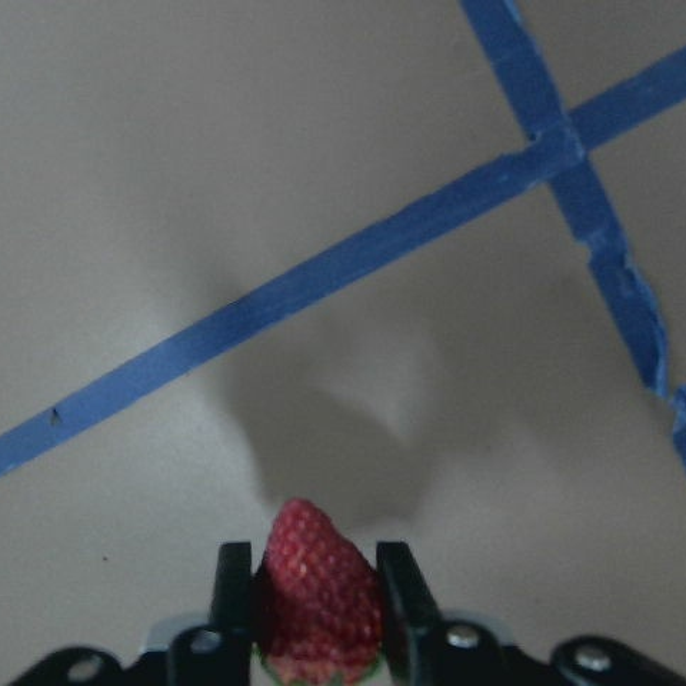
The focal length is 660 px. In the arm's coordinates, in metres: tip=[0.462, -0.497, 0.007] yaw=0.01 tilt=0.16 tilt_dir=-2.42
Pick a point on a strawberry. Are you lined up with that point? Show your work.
Strawberry: pixel (313, 586)
Spot straight below the gripper: (314, 583)
Error right in the image ≈ 0.001 m
Error up in the image ≈ 0.014 m
Image right, in the arm's axes = (cos(yaw), sin(yaw)) = (cos(0.01), sin(0.01)) = (1.000, 0.010)
Image up, in the arm's axes = (-sin(yaw), cos(yaw)) = (-0.010, 1.000)
Move = error right × image right + error up × image up = 0.001 × (1.000, 0.010) + 0.014 × (-0.010, 1.000) = (0.001, 0.014) m
Goal = tip + move = (0.462, -0.497) + (0.001, 0.014) = (0.463, -0.483) m
Distance to move = √(0.001² + 0.014²) = 0.014 m
Lined up (within 0.02 m)? 0.014 < 0.02, so yes
